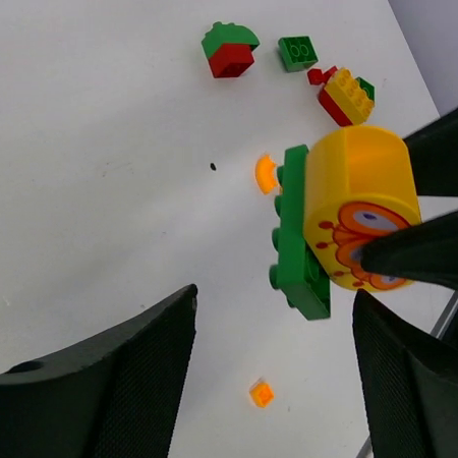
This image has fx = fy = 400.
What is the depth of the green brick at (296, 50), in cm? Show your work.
Actual size: about 3.7 cm
Opposite edges: (293, 37), (302, 70)
Size in the image = sqrt((302 - 293)^2 + (70 - 37)^2) = 34 px
Distance from the camera = focal length * actual size / size in the image = 400 * 3.7 / 34 = 43.5 cm
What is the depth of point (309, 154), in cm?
14.0
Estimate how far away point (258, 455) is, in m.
0.363
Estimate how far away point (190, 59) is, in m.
0.385
